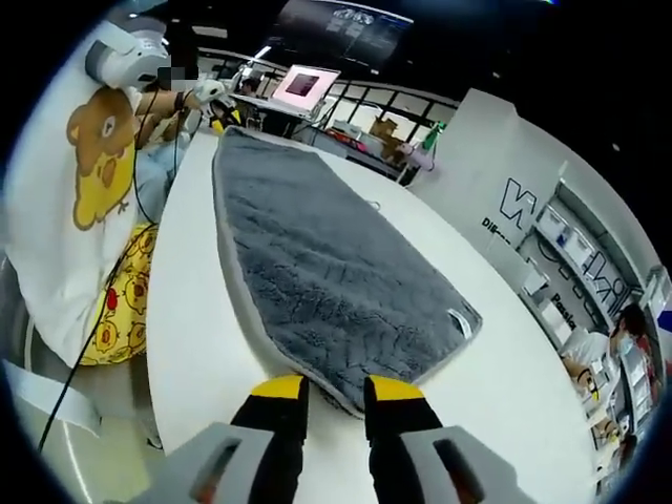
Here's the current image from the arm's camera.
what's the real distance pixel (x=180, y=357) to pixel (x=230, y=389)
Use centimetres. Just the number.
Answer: 3.6
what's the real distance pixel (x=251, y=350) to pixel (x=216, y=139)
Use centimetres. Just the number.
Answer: 57.3
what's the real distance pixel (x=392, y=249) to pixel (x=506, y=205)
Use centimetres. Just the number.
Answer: 265.1
